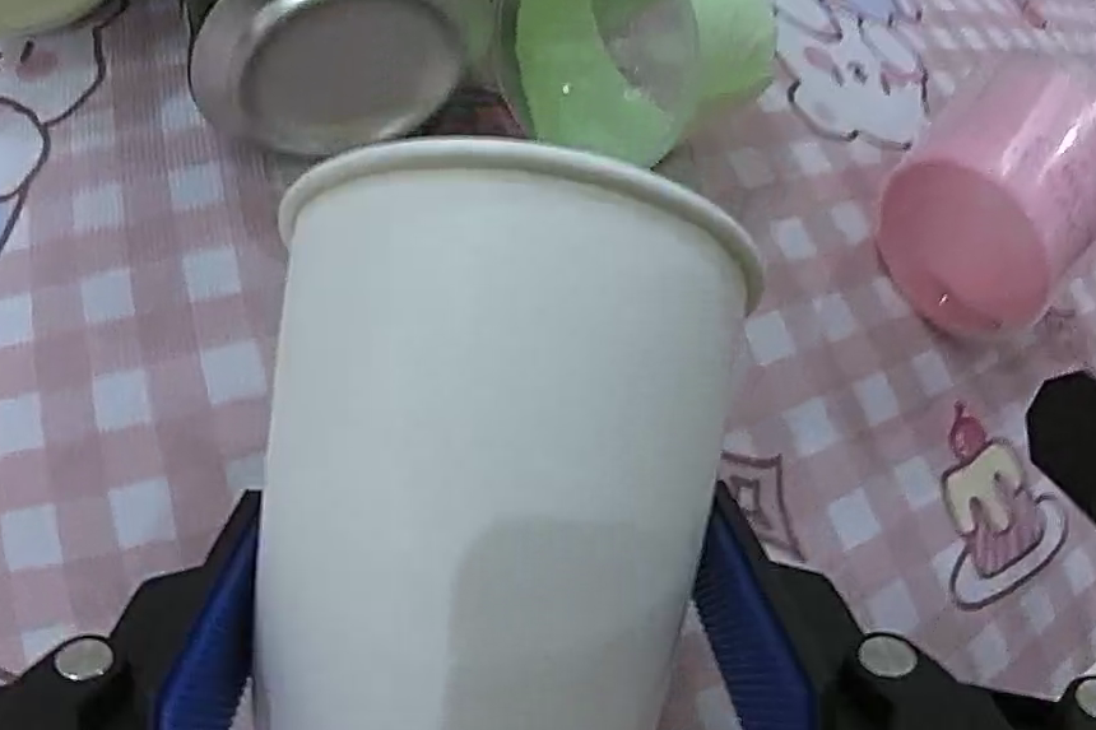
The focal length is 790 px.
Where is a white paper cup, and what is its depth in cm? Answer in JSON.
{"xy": [511, 331], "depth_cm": 8.3}
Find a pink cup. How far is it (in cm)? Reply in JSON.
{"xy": [1015, 182], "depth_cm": 15.1}
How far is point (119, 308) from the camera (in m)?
0.154
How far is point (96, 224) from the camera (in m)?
0.163
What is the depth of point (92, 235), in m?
0.161
